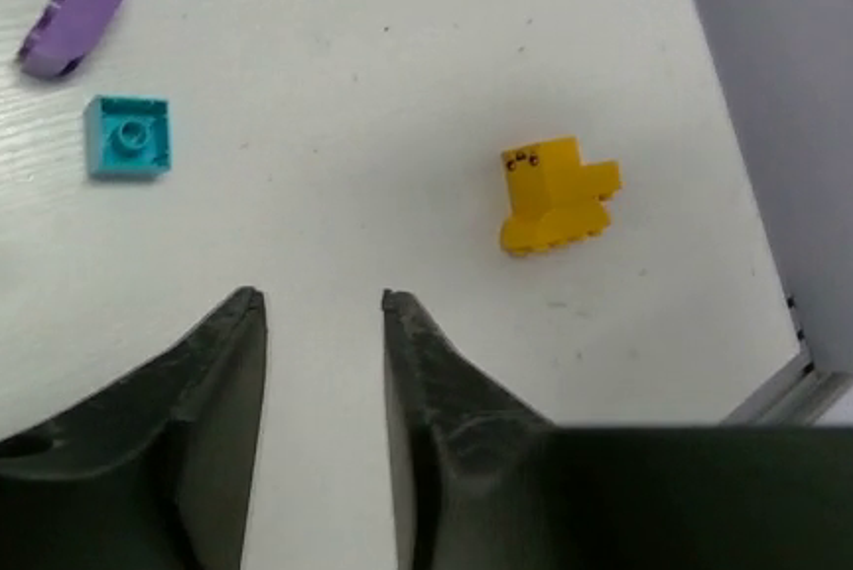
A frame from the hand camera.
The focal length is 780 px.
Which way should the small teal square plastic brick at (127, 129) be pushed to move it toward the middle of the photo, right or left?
Right.
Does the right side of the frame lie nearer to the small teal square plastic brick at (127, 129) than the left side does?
No.
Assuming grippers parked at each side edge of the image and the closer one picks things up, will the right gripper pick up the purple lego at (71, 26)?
No.
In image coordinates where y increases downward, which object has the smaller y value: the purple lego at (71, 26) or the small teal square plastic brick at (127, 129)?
The purple lego.
